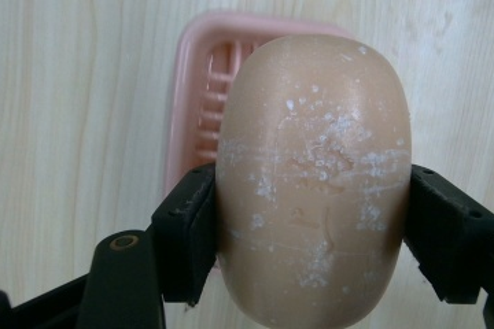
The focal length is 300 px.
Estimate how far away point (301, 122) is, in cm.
7.2
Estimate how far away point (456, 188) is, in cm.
8.0
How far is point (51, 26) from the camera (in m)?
0.16
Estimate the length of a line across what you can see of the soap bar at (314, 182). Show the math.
Real span ≈ 5.2 cm
Opposite edges: (217, 182), (408, 182)
Span in pixels = 408 − 217 = 191 px
